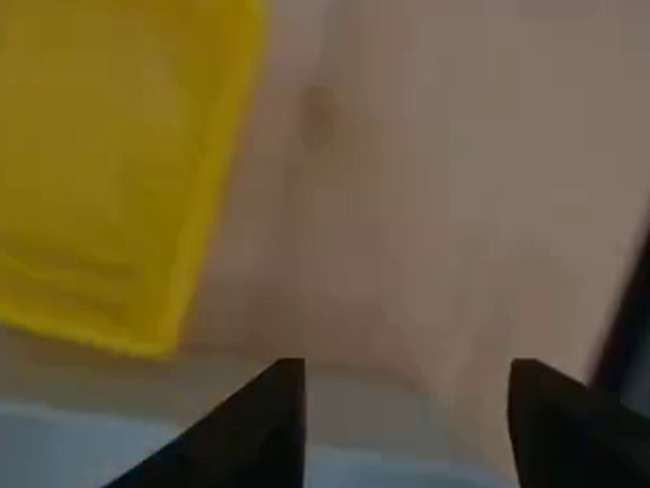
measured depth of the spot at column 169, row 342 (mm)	211
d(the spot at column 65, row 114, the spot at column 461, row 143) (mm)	145
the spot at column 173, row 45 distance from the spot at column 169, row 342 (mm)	104
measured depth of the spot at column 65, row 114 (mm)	247
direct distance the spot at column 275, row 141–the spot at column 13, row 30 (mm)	96
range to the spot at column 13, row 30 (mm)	239
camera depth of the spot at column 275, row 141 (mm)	259
